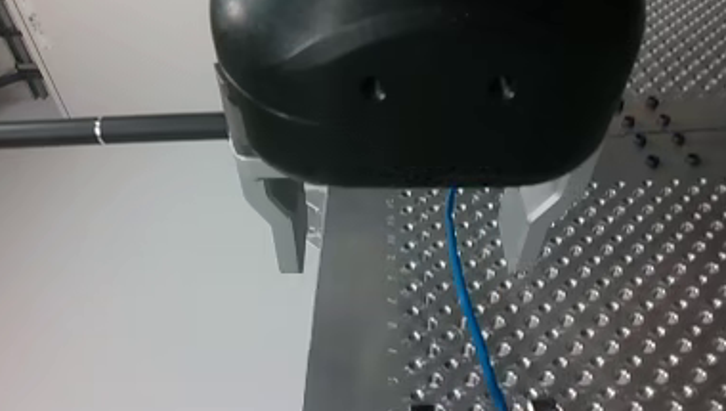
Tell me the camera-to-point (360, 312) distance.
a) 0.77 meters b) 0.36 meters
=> b
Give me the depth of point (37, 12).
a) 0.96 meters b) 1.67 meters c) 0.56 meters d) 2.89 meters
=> b
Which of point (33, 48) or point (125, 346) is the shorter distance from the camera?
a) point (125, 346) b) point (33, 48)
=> a
